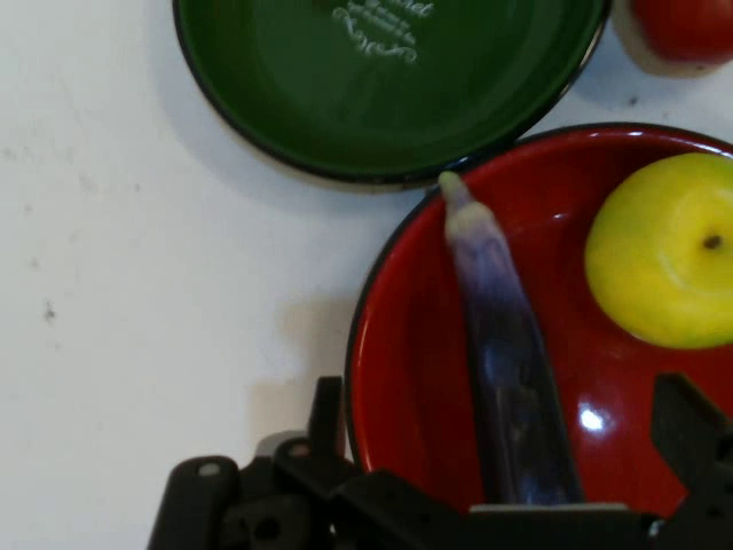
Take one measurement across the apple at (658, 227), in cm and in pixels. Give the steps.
Real size ≈ 7.9 cm
Opposite edges: (658, 162), (658, 345)
Apparent size = 345 − 162 = 183 px
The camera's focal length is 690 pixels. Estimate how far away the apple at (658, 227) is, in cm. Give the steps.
Depth = focal length × real size ÷ apparent size = 690 × 7.9 ÷ 183 = 29.8 cm
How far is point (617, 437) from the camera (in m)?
0.335
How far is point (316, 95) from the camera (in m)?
0.378
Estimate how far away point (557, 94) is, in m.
0.334
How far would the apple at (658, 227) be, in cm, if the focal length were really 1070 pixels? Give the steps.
Depth = focal length × real size ÷ apparent size = 1070 × 7.9 ÷ 183 = 46.2 cm
